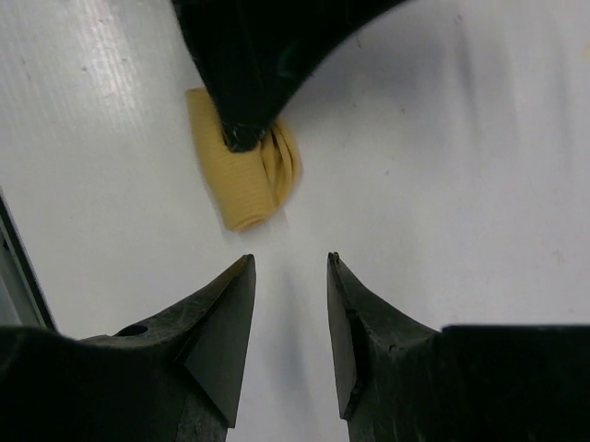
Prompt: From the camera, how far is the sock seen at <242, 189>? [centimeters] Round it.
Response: 19 centimeters

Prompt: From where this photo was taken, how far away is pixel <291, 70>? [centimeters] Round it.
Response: 16 centimeters

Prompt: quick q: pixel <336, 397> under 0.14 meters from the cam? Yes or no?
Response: No

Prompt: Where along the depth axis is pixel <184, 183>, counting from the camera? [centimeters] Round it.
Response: 21 centimeters

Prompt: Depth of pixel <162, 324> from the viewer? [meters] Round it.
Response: 0.08 meters

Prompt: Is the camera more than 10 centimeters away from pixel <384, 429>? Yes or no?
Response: No

